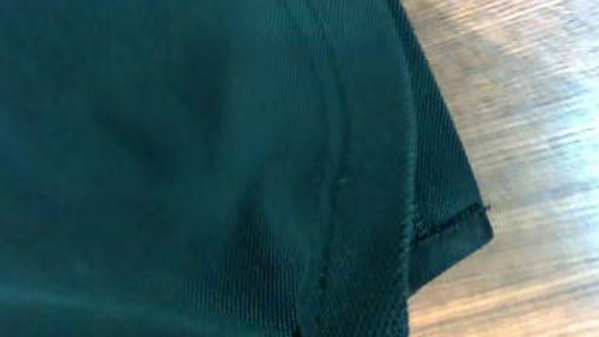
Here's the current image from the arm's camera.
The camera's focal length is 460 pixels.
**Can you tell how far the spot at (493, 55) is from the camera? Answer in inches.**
4 inches

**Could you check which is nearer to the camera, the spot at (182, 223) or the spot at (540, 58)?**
The spot at (540, 58)

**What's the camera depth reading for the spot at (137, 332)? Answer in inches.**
6 inches

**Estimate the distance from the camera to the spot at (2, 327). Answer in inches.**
7 inches

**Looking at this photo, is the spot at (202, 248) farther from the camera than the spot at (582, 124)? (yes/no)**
Yes

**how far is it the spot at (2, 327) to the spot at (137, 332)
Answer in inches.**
2 inches

